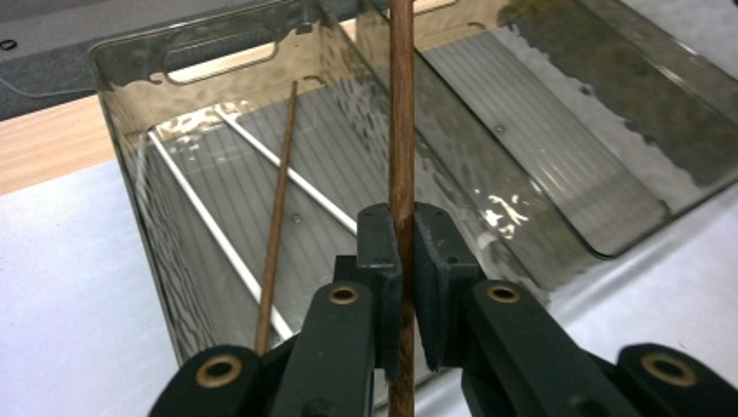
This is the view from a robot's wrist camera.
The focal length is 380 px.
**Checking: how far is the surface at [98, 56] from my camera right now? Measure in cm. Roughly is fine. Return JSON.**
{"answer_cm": 24}

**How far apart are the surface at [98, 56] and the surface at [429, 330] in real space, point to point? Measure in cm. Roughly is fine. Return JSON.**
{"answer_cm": 28}

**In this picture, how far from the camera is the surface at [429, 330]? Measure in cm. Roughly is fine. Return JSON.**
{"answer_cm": 8}

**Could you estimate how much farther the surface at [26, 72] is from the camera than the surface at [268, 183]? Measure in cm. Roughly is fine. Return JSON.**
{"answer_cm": 90}

